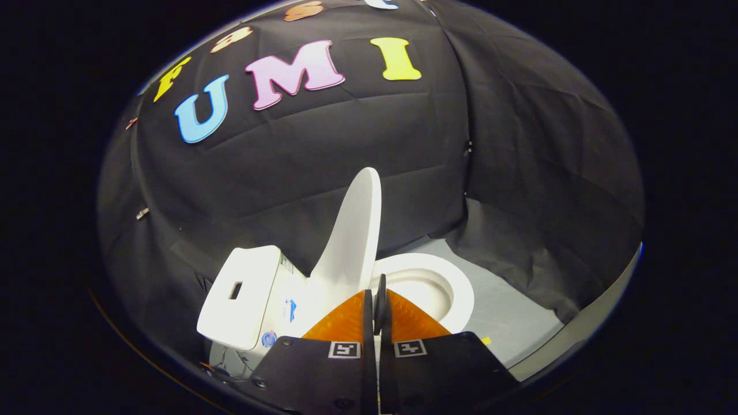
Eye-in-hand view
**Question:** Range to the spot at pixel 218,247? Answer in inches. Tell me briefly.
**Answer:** The depth of the spot at pixel 218,247 is 31.5 in.

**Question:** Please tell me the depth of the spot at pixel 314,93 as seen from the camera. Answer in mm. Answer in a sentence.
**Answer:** The range from the camera to the spot at pixel 314,93 is 571 mm.

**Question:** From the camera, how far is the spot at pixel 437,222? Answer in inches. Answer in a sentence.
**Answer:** In this image, the depth of the spot at pixel 437,222 is roughly 43.8 in.

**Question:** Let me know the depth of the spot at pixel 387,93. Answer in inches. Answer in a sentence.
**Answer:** The camera is separated from the spot at pixel 387,93 by 25.3 in.

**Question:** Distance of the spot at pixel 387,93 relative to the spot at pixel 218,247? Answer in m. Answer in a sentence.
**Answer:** Measured in 3D, the distance from the spot at pixel 218,247 to the spot at pixel 387,93 is 1.311 m.

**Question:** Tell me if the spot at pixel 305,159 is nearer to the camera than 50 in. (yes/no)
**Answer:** Yes.

